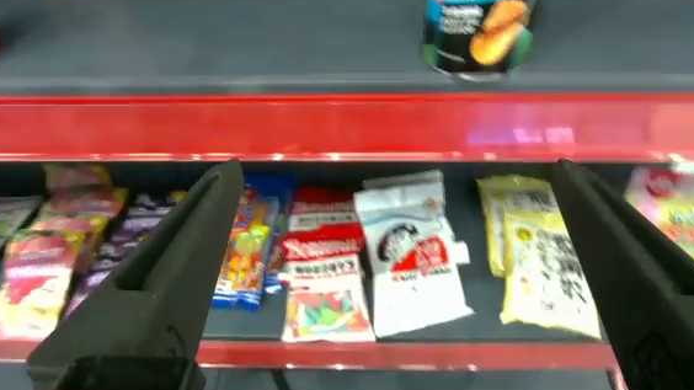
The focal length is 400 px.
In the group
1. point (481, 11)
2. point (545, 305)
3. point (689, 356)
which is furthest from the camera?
point (545, 305)

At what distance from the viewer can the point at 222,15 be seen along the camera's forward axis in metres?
0.311

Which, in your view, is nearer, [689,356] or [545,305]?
[689,356]

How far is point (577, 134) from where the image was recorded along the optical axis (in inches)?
9.21

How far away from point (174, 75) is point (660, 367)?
10.45 inches

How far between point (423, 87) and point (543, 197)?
0.524 metres

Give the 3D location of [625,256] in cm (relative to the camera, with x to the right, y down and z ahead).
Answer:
(6.4, 1.4, 9.0)

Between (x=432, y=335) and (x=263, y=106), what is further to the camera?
(x=432, y=335)

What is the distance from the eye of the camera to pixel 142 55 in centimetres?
27.4

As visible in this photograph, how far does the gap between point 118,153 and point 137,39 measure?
94mm

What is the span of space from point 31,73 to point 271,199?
0.429 m

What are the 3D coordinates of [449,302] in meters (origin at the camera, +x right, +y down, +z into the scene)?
(0.146, 0.152, 0.570)

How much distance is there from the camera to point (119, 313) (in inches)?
2.99

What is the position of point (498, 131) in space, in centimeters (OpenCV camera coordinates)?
(9.0, -3.8, 23.5)

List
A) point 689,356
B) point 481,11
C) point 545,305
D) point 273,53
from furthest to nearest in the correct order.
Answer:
point 545,305
point 273,53
point 481,11
point 689,356

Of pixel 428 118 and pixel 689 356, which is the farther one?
pixel 428 118

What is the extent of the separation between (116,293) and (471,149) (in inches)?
8.08

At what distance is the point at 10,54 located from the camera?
11.29 inches

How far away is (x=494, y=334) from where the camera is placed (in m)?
0.557

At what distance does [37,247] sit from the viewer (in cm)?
65.0

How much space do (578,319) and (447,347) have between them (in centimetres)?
18.7

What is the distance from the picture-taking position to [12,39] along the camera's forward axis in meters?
0.302

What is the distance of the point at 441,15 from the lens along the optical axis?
0.220 metres
